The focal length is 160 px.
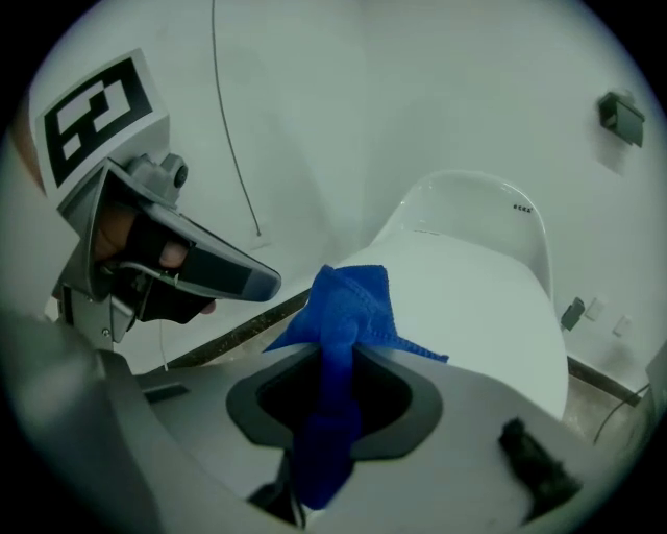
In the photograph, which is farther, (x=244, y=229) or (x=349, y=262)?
(x=244, y=229)

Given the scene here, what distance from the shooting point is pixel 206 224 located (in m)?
0.42

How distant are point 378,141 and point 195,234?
35.10 inches

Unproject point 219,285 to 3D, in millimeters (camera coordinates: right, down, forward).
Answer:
(-69, 12, 80)

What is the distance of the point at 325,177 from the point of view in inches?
25.59

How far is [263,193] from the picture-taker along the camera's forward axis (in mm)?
511

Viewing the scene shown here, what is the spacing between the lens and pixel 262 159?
45.6cm

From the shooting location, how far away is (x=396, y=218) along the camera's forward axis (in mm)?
384

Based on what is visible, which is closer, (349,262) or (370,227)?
(349,262)

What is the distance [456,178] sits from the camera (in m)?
0.31

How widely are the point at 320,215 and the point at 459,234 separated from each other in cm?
55.9

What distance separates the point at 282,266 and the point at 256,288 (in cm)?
60.3

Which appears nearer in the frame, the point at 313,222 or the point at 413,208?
the point at 413,208

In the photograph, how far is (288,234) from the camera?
0.64 metres

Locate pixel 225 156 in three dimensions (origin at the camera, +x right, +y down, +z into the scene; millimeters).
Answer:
(-352, -345, 380)

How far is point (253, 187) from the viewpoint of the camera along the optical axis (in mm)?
479

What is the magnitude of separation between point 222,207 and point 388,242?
1.709 feet

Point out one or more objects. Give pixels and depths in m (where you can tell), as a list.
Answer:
- lid (479, 302)
- cloth (344, 323): 0.104 m
